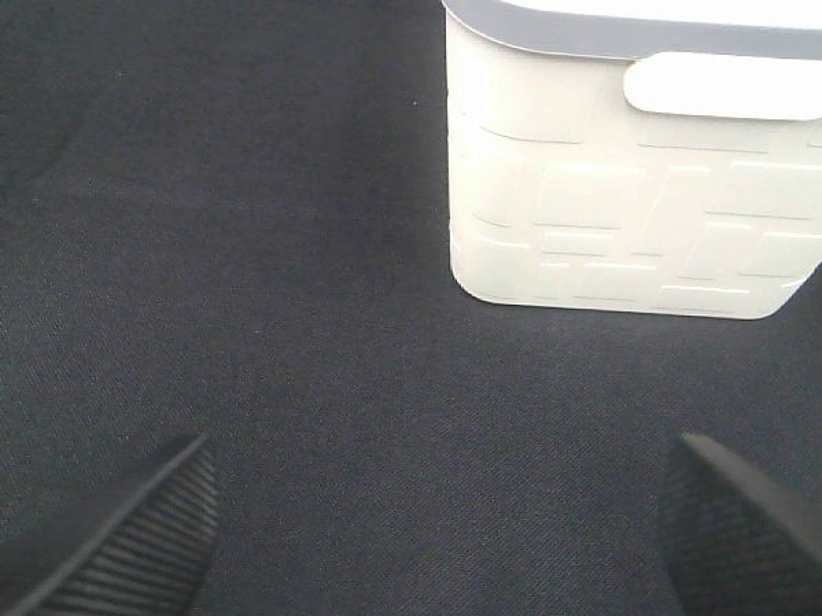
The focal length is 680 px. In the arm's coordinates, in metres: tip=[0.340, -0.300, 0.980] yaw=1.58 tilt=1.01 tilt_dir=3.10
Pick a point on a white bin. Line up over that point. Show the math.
White bin: at (700, 199)
Spot straight below the gripper: below the image
Error right in the image ≈ 0.139 m
Error up in the image ≈ 0.192 m
Image right, in the arm's axes = (cos(yaw), sin(yaw)) = (cos(1.58), sin(1.58)) = (-0.009, 1.000)
Image up, in the arm's axes = (-sin(yaw), cos(yaw)) = (-1.000, -0.009)
Move = error right × image right + error up × image up = 0.139 × (-0.009, 1.000) + 0.192 × (-1.000, -0.009) = (-0.193, 0.137) m
Target = tip + move = (0.340, -0.300) + (-0.193, 0.137) = (0.147, -0.163) m
Length of the move = √((-0.193)² + 0.137²) = 0.237 m
Already lined up (within 0.02 m)? 0.237 ≥ 0.02, so no
